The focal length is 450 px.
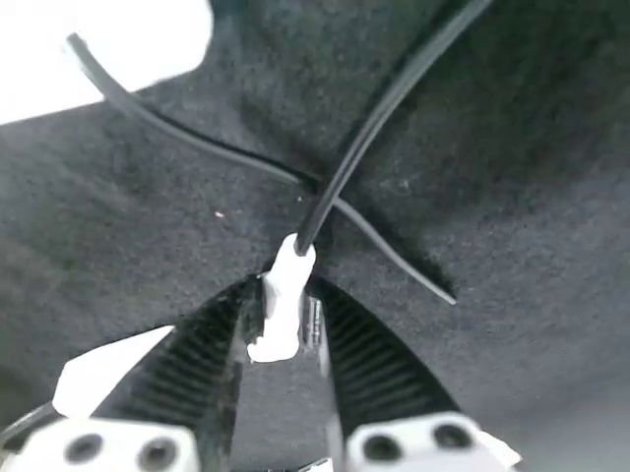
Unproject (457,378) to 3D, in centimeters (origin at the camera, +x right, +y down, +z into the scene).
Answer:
(6.4, 6.5, 19.5)

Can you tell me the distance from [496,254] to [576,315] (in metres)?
0.05

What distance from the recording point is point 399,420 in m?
0.08

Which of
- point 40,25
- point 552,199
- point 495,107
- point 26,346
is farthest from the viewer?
point 26,346

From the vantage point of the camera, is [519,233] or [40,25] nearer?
[40,25]

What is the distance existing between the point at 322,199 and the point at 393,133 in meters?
0.02

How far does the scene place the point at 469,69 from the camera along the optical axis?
0.09 metres

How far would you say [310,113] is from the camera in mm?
99

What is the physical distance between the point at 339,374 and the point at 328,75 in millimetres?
62

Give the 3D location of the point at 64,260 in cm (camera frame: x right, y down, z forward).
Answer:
(-7.0, 0.9, 12.9)

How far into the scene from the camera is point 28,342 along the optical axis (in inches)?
6.28

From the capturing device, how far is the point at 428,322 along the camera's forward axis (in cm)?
16.2

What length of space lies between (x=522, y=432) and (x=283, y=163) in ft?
0.74

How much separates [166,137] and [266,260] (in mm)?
47

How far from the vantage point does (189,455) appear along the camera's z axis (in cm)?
7.2

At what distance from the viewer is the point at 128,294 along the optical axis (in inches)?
5.60

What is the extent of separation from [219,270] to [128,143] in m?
0.05

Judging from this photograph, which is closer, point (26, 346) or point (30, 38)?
point (30, 38)

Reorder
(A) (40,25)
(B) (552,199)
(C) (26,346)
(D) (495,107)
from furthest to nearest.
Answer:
(C) (26,346) → (B) (552,199) → (D) (495,107) → (A) (40,25)

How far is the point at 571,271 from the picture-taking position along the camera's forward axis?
0.14 metres

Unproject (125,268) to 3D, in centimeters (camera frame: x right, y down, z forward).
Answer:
(-5.5, 1.2, 13.3)

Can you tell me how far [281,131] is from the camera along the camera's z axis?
102mm

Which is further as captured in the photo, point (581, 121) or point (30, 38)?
point (581, 121)
